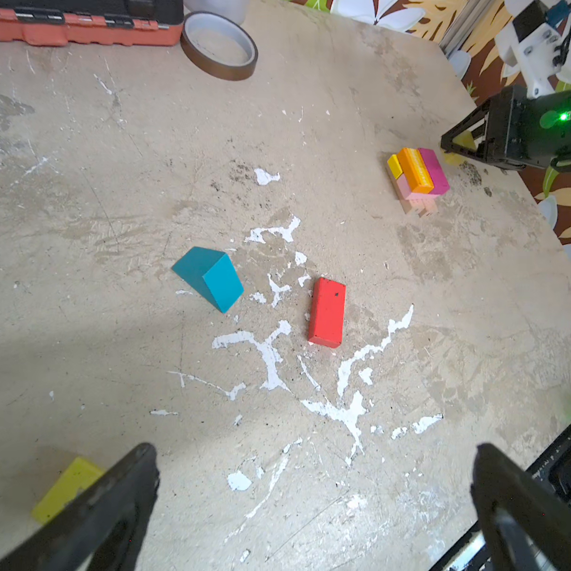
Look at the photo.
Question: After swapping the red block at (x=327, y=311) with the yellow block at (x=67, y=488), is the yellow block at (x=67, y=488) on the left or right side of the red block at (x=327, y=311), as seen by the camera?
1) left 2) right
Answer: 2)

Question: Poking the yellow block at (x=67, y=488) so it drifts toward the red block at (x=327, y=311): left or right side, as the camera sees it?
1) left 2) right
Answer: 1)

Question: If the yellow block at (x=67, y=488) were picked up and set down right beside the teal wedge, would it have moved mostly away from the camera or toward the camera?
1) toward the camera 2) away from the camera
Answer: 2)

Question: If you ran a tape measure from the lens to each object, which of the teal wedge or the yellow block at (x=67, y=488) would give the smaller reading?
1) the yellow block 2) the teal wedge
Answer: 1)

Question: With a gradient filter shading the lower part of the frame, which of the teal wedge or the yellow block at (x=67, y=488) receives heavier shading?
1) the teal wedge 2) the yellow block
Answer: 2)

